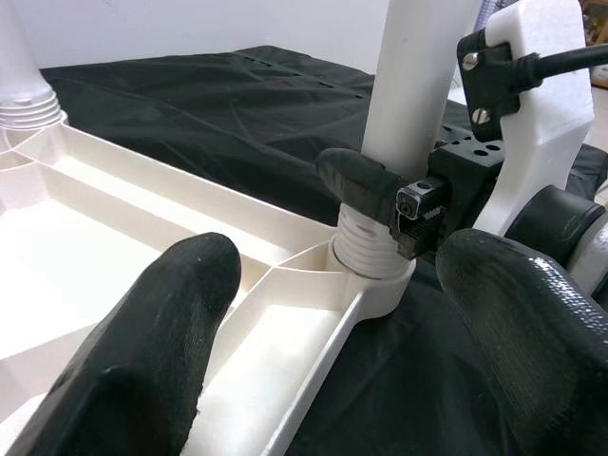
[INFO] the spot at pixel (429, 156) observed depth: 6.9 in
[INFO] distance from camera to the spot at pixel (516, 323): 2.8 in
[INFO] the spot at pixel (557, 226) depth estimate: 5.6 in
